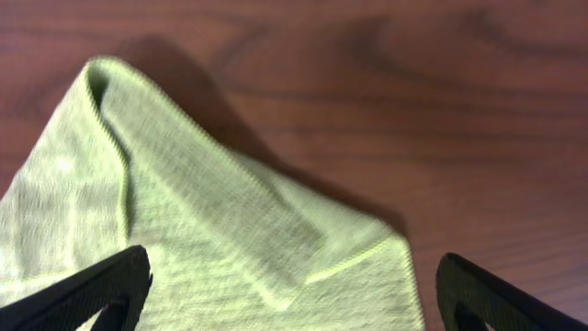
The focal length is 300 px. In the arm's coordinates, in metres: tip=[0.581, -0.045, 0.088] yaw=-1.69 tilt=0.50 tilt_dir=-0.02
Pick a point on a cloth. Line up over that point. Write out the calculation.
Cloth: pixel (272, 260)
Where the gripper would land: (299, 231)
Gap right in the image ≈ -0.016 m
Gap up in the image ≈ -0.018 m
Image right, in the arm's axes = (cos(yaw), sin(yaw)) = (cos(-1.69), sin(-1.69)) = (-0.119, -0.993)
Image up, in the arm's axes = (-sin(yaw), cos(yaw)) = (0.993, -0.119)
Move = gap right × image right + gap up × image up = -0.016 × (-0.119, -0.993) + (-0.018) × (0.993, -0.119) = (-0.016, 0.018) m
Target = tip + move = (0.581, -0.045) + (-0.016, 0.018) = (0.565, -0.027) m
Length of the move = √((-0.016)² + 0.018²) = 0.024 m
Lined up to begin with (within 0.02 m)? 0.024 ≥ 0.02, so no
